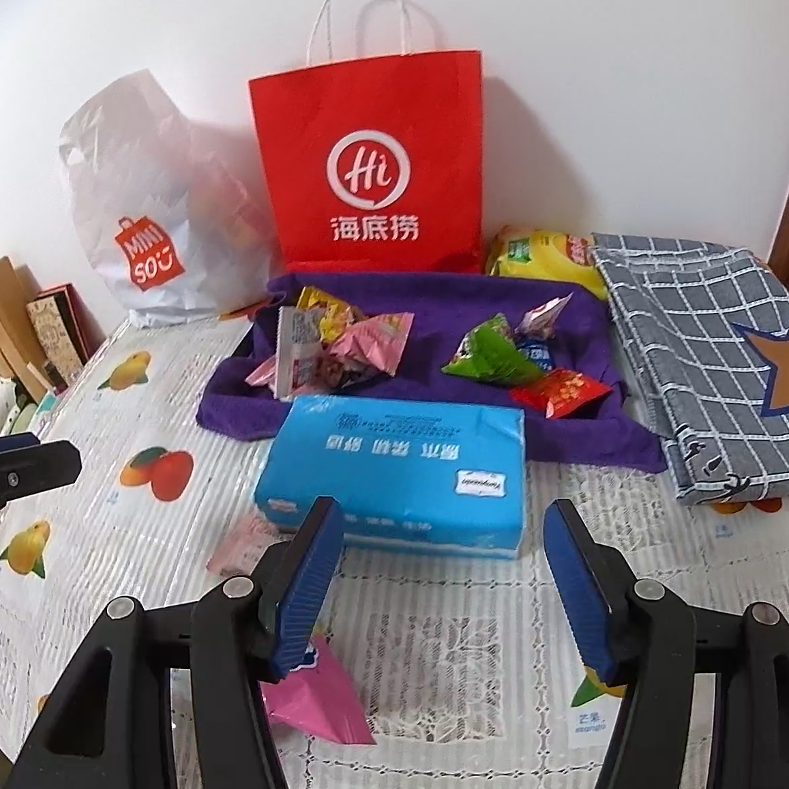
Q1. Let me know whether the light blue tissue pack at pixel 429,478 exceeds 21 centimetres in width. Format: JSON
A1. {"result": false}

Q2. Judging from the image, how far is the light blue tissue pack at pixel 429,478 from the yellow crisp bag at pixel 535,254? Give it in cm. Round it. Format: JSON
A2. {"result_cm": 32}

